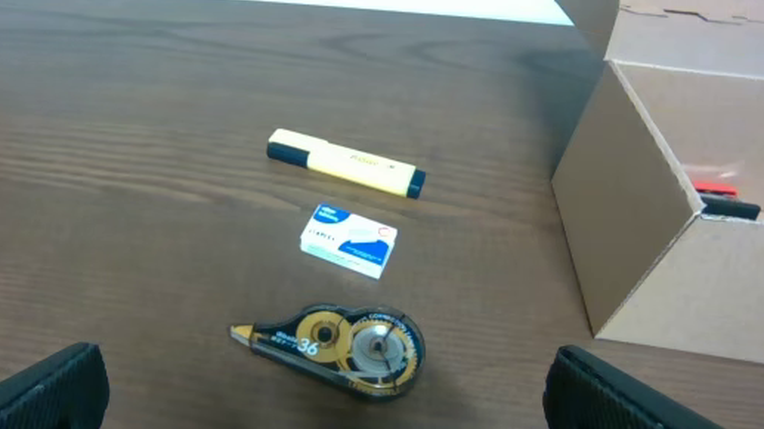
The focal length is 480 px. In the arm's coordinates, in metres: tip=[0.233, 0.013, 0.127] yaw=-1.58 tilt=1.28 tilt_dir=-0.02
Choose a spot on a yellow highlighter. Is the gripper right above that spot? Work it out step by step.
Yellow highlighter: pixel (294, 148)
Going straight down, the gripper lands: below the image
Error right in the image ≈ -0.015 m
Error up in the image ≈ 0.237 m
Image right, in the arm's axes = (cos(yaw), sin(yaw)) = (cos(-1.58), sin(-1.58)) = (-0.009, -1.000)
Image up, in the arm's axes = (-sin(yaw), cos(yaw)) = (1.000, -0.009)
Move = error right × image right + error up × image up = -0.015 × (-0.009, -1.000) + 0.237 × (1.000, -0.009) = (0.237, 0.013) m
Goal = tip + move = (0.233, 0.013) + (0.237, 0.013) = (0.470, 0.026) m
Length of the move = √(0.237² + 0.013²) = 0.237 m
Lined up (within 0.02 m)? 0.237 ≥ 0.02, so no
